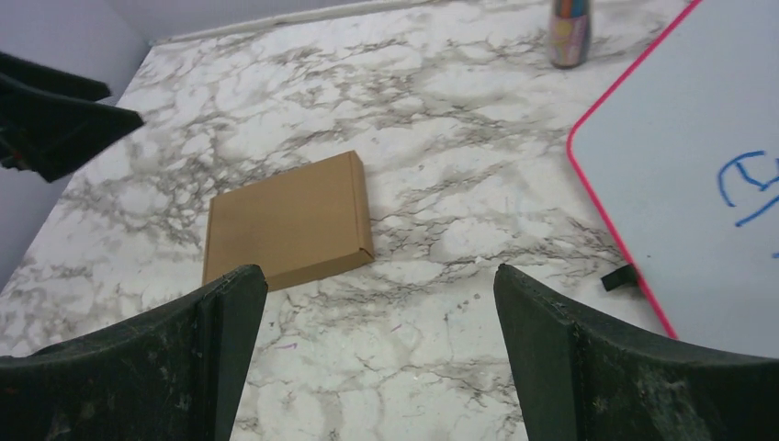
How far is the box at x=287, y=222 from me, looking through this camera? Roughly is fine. 0.45 metres.
